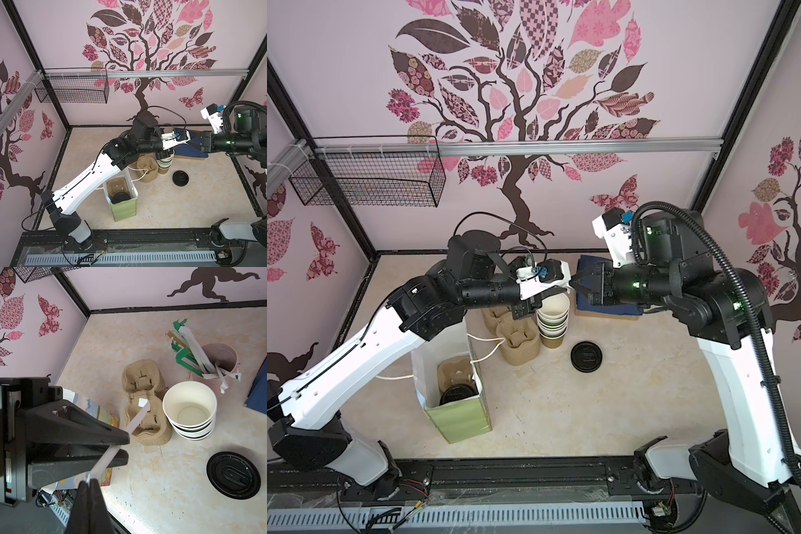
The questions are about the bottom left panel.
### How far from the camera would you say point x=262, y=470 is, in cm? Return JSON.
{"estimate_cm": 45.8}

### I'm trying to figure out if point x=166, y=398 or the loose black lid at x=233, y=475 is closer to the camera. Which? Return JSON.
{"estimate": "point x=166, y=398"}

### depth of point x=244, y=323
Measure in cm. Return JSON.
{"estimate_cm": 58.7}

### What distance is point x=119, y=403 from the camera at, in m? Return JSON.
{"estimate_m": 0.634}

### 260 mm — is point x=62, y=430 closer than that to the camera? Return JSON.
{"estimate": true}

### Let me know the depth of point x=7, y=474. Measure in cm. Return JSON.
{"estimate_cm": 11.3}

